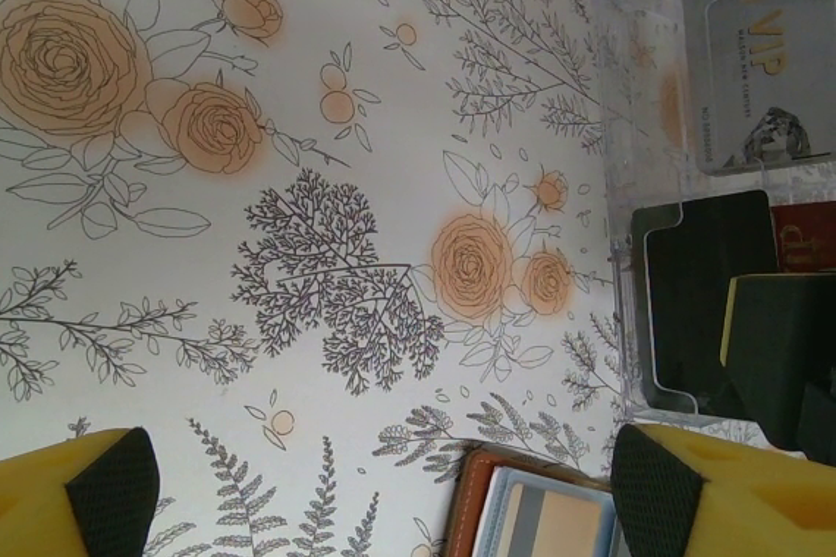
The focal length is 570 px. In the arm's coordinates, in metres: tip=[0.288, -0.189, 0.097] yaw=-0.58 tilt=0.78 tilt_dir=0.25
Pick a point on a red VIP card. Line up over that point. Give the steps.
Red VIP card: pixel (804, 227)
Where the gripper would land: (218, 389)
Error right in the picture ≈ 0.218 m
Error up in the picture ≈ 0.052 m
Picture right, in the arm's axes = (cos(yaw), sin(yaw)) = (cos(-0.58), sin(-0.58)) = (0.836, -0.548)
Picture up, in the arm's axes = (-sin(yaw), cos(yaw)) = (0.548, 0.836)
Move = error right × picture right + error up × picture up = 0.218 × (0.836, -0.548) + 0.052 × (0.548, 0.836) = (0.211, -0.076) m
Goal = tip + move = (0.288, -0.189) + (0.211, -0.076) = (0.499, -0.265) m
Length of the move = √(0.211² + (-0.076)²) = 0.224 m
Lined up before the move (within 0.02 m)? 0.224 ≥ 0.02, so no
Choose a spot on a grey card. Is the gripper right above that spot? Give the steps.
Grey card: pixel (759, 19)
Where the gripper would land: (218, 389)
Error right in the picture ≈ 0.209 m
Error up in the picture ≈ 0.141 m
Picture right, in the arm's axes = (cos(yaw), sin(yaw)) = (cos(-0.58), sin(-0.58)) = (0.836, -0.548)
Picture up, in the arm's axes = (-sin(yaw), cos(yaw)) = (0.548, 0.836)
Move = error right × picture right + error up × picture up = 0.209 × (0.836, -0.548) + 0.141 × (0.548, 0.836) = (0.252, 0.003) m
Goal = tip + move = (0.288, -0.189) + (0.252, 0.003) = (0.540, -0.186) m
Length of the move = √(0.252² + 0.003²) = 0.252 m
Lined up (within 0.02 m)? 0.252 ≥ 0.02, so no
